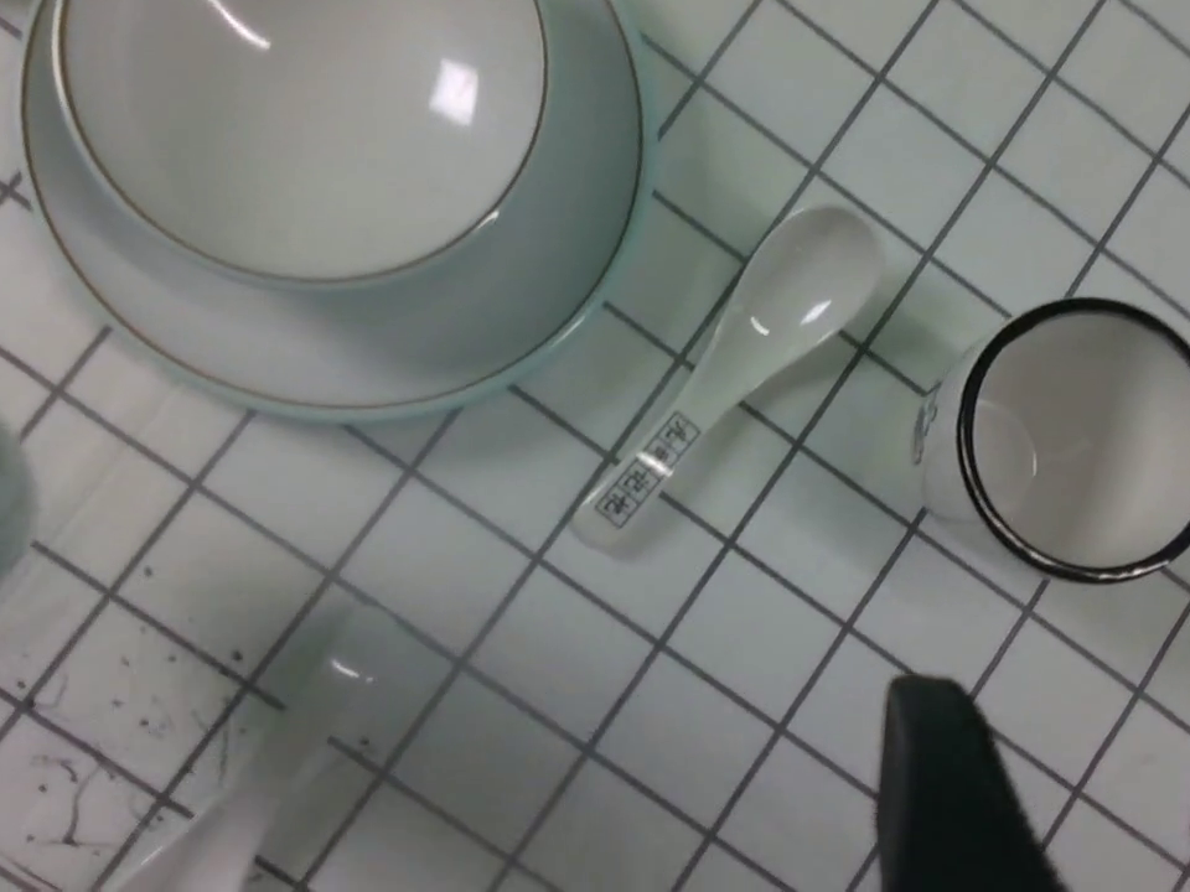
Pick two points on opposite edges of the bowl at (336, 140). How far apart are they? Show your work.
Actual size ≈ 15.6 cm
Opposite edges: (79, 146), (646, 146)
Apparent size = 646 − 79 = 567 px
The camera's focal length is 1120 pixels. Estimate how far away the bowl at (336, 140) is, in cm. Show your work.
Distance = focal length × actual size / apparent size = 1120 × 15.6 / 567 = 30.8 cm
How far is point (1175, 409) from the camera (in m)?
0.317
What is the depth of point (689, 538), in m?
0.361
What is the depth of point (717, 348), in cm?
36.0
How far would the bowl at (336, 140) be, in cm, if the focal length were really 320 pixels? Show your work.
Distance = focal length × actual size / apparent size = 320 × 15.6 / 567 = 8.8 cm
